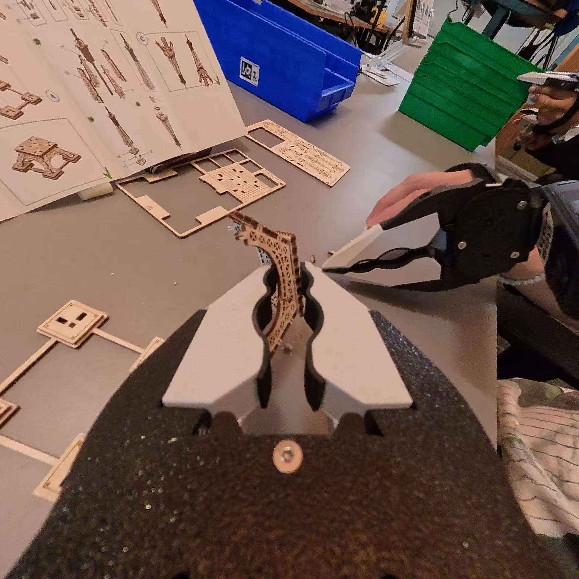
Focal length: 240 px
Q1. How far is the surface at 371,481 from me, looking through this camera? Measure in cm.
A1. 4.7 centimetres

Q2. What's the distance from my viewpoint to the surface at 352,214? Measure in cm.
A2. 32.6 centimetres

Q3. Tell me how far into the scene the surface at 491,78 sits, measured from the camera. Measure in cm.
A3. 61.3 centimetres

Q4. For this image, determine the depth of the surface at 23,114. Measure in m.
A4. 0.183 metres

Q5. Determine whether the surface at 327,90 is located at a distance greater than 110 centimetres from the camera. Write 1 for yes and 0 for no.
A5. 0

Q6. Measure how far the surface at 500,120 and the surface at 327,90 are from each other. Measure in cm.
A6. 53.7 centimetres

